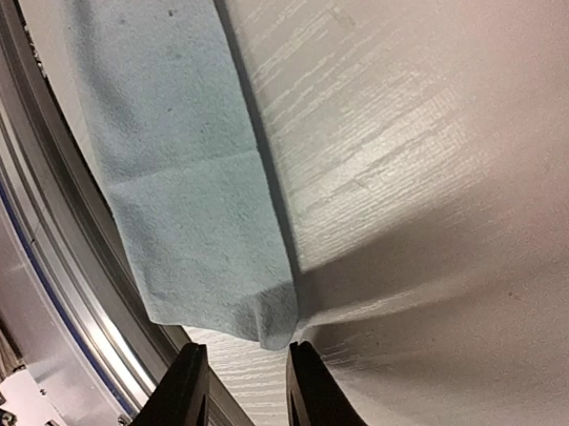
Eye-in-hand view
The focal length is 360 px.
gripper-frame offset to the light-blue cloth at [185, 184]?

Left 1.8cm; up 4.0cm; forward 3.0cm

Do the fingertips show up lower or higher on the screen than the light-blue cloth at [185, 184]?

Lower

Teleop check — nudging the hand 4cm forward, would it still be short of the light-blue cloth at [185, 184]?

No

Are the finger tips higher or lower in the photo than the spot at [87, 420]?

Higher

